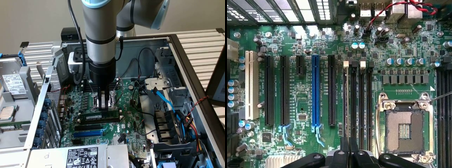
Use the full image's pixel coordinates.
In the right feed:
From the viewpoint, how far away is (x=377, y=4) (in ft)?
0.597

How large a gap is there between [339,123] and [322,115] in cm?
2.5

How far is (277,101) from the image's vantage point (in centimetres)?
19.3

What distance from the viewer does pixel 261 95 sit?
0.192m

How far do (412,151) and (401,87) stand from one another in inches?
3.41

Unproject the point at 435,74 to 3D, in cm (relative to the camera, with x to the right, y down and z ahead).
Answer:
(12.9, -1.3, 19.7)

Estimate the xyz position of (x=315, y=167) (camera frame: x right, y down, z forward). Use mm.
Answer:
(-14, 50, 85)

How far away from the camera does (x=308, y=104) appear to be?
19.4 cm

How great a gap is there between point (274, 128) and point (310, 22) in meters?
0.149

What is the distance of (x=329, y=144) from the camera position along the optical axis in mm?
193

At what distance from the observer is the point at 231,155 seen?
17.7 centimetres

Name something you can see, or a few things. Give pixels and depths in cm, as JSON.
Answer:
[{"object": "square CPU socket", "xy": [404, 129], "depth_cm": 19.3}, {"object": "ram", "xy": [347, 107], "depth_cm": 18.8}]

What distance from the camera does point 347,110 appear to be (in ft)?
0.618

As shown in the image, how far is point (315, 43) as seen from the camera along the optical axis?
197 mm

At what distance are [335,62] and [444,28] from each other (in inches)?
6.07
